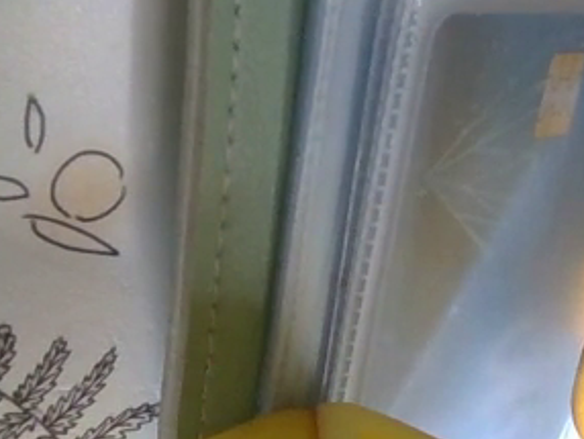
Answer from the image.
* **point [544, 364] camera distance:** 12.2 cm.
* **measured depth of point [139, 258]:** 8.2 cm.
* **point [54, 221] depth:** 7.5 cm.
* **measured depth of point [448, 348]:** 10.5 cm.
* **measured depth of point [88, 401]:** 8.5 cm.
